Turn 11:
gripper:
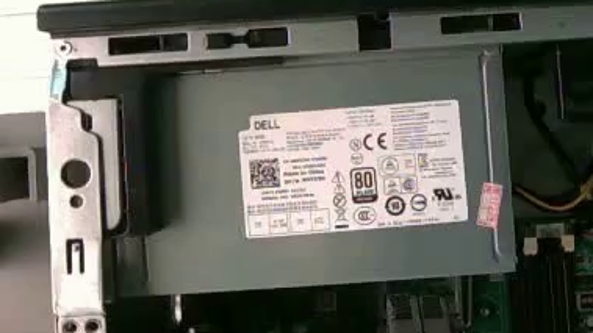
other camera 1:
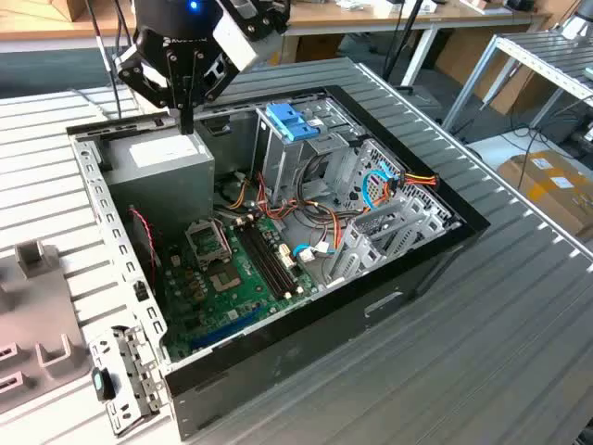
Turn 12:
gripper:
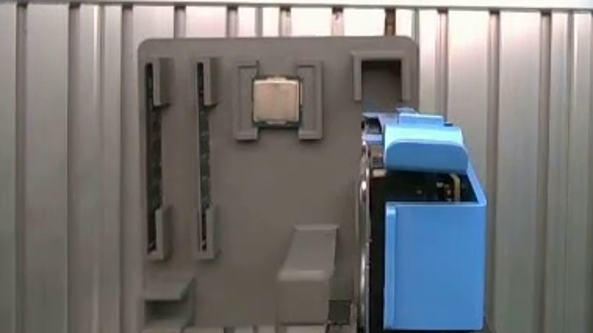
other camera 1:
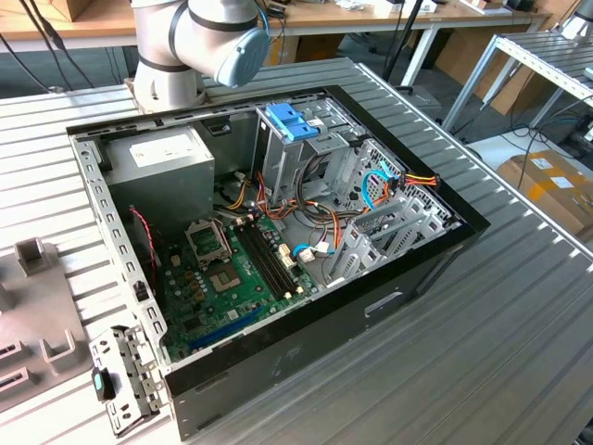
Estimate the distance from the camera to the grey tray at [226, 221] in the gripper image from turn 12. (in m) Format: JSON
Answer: {"answer_m": 0.46}
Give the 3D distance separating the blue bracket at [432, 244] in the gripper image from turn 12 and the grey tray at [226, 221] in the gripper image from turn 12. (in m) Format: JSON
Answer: {"answer_m": 0.38}
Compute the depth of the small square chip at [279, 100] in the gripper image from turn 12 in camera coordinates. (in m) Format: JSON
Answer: {"answer_m": 0.45}
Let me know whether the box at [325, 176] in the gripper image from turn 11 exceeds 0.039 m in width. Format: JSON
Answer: {"answer": true}
